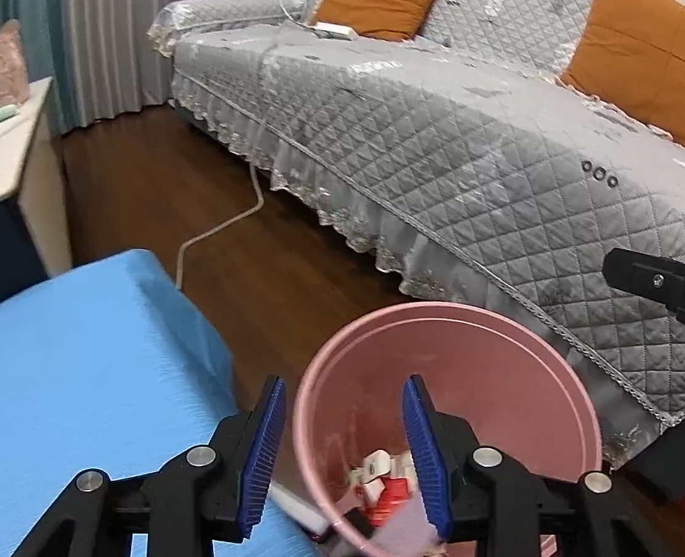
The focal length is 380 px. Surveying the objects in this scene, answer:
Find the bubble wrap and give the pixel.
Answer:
[405, 536]

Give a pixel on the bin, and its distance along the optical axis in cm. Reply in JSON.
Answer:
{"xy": [445, 313], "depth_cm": 34.8}

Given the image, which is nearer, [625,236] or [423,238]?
[625,236]

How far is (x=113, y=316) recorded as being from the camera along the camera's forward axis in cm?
26.3

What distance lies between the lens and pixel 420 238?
2.002 ft

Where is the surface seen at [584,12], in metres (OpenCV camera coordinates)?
(0.662, -0.742, 0.699)

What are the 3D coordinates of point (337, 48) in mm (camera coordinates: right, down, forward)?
(-14, -554, 801)

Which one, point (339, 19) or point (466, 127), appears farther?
point (339, 19)

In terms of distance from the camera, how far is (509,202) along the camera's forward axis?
453 millimetres

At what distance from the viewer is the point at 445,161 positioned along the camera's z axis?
51.3cm

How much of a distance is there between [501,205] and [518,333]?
0.20 meters

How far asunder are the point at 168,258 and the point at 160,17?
1228mm

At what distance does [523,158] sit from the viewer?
41.4 centimetres

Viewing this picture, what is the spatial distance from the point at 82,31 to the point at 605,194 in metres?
2.17

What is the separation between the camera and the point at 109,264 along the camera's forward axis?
31.1cm

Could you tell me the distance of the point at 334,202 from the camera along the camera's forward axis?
756 millimetres

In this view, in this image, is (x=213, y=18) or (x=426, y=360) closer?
(x=426, y=360)

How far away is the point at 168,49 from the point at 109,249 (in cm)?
96.2

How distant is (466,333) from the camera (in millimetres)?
352
